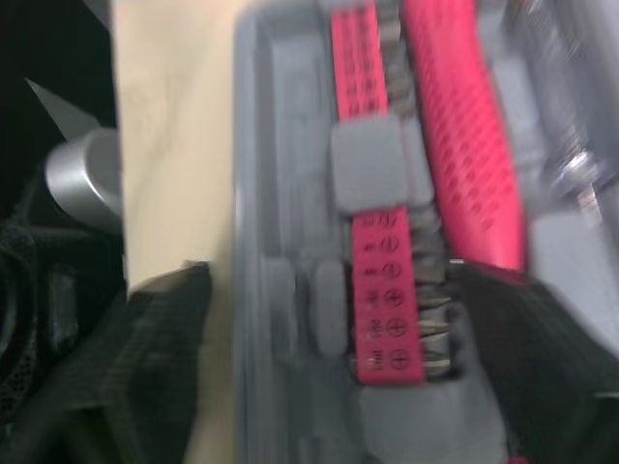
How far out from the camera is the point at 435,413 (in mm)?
90

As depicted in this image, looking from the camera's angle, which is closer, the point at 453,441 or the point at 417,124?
the point at 453,441

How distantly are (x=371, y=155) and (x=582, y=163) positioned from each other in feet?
0.184

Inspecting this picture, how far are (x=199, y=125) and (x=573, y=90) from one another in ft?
0.401

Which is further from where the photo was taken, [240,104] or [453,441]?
[240,104]

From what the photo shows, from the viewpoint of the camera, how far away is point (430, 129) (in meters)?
0.115

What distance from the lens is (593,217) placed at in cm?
9.6

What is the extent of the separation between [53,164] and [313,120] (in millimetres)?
250

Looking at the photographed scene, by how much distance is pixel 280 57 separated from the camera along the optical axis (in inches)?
5.70

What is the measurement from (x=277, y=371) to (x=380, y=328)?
31 millimetres

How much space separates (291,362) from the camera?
0.351 ft

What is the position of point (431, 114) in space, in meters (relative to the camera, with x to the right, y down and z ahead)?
(0.036, -0.036, 0.115)

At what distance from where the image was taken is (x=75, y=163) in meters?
0.281

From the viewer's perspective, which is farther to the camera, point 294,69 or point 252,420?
point 294,69

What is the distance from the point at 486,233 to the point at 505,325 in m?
0.030

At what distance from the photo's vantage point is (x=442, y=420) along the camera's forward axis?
8.9 centimetres

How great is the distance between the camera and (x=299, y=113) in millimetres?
136

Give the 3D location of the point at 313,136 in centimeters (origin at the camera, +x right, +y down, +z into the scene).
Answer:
(0.1, -3.4, 13.2)

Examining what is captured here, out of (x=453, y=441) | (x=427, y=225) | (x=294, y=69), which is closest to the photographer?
(x=453, y=441)

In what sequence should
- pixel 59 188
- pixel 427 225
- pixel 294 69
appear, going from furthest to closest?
pixel 59 188 → pixel 294 69 → pixel 427 225

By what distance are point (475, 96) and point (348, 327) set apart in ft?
0.248

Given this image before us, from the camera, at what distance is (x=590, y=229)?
0.095 m

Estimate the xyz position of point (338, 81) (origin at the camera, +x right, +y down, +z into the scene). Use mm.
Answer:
(9, -50, 124)
